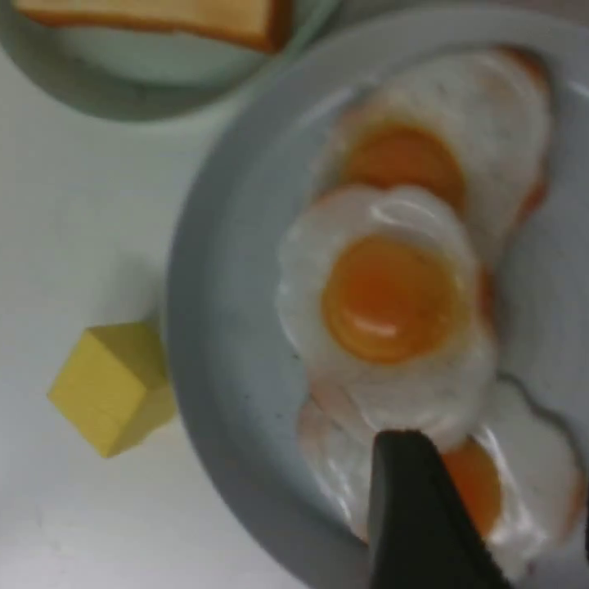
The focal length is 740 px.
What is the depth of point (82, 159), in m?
0.31
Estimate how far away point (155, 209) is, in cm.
29.5
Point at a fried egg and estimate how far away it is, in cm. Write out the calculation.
Location: (382, 283)
Endpoints: (287, 337), (484, 303)
Size in pixels = √((484 − 287)² + (337 − 303)²) = 200 px
Real size ≈ 6.4 cm
Depth = focal length × real size / size in pixels = 740 × 6.4 / 200 = 23.7 cm
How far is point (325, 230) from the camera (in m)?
0.24
